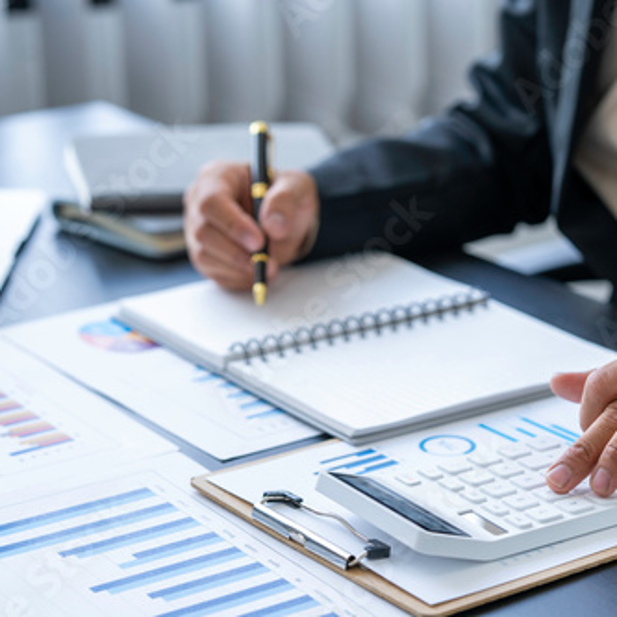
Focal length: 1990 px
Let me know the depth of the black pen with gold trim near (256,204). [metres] Approximately 1.50 metres
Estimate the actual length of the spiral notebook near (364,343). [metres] Approximately 0.34 metres
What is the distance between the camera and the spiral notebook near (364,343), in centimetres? Approximately 136 centimetres
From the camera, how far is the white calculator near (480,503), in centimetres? Approximately 112 centimetres
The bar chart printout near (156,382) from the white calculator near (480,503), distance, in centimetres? Approximately 29 centimetres
